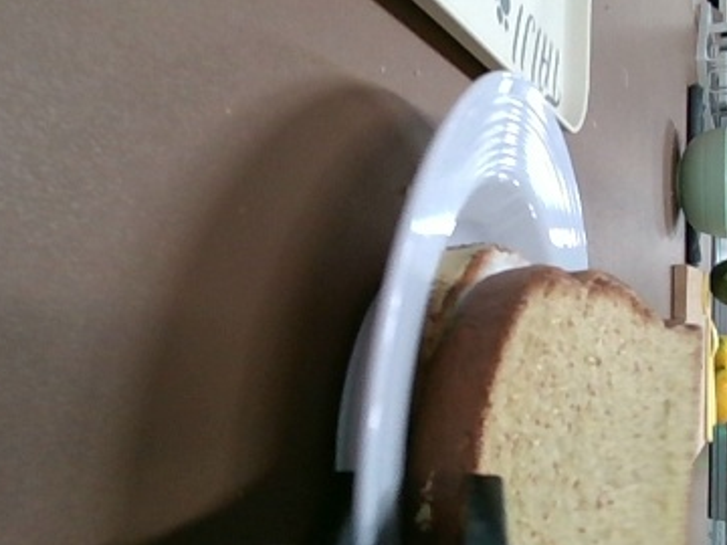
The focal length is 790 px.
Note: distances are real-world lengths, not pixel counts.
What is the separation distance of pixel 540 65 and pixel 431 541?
27.2 centimetres

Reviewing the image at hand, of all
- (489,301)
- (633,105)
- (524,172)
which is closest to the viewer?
(489,301)

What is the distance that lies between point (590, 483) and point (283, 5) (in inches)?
5.52

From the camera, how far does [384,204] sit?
233mm

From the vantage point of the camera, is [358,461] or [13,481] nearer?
[13,481]

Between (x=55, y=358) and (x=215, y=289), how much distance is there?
40 mm

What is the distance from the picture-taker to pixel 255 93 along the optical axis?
0.582 feet

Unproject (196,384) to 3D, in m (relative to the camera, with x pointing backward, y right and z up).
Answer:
(-0.162, -0.033, -0.022)

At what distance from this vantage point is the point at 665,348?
0.772ft

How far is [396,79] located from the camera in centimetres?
24.0

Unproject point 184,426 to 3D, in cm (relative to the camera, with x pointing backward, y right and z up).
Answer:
(-15.9, -3.4, -3.0)

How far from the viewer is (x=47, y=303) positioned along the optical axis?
0.430ft

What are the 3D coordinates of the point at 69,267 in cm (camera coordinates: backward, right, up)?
(-13.5, -4.7, 0.1)

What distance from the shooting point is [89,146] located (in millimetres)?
138

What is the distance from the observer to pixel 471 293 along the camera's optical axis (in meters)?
0.193

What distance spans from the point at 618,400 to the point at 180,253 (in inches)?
4.83

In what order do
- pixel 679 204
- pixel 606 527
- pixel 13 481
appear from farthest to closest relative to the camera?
pixel 679 204
pixel 606 527
pixel 13 481

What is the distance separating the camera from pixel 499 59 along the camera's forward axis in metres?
0.294

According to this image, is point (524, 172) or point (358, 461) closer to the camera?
point (358, 461)

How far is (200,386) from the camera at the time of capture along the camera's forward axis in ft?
0.535

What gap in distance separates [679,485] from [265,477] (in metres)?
0.140

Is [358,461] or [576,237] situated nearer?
[358,461]
